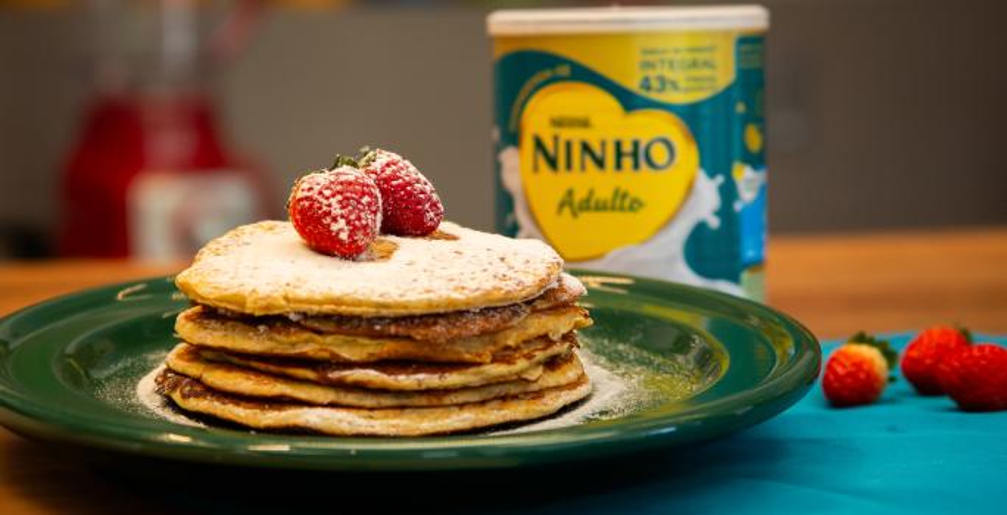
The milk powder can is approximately 119 mm in width.
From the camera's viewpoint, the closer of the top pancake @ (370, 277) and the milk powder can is the top pancake.
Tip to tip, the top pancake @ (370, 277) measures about 119 mm.
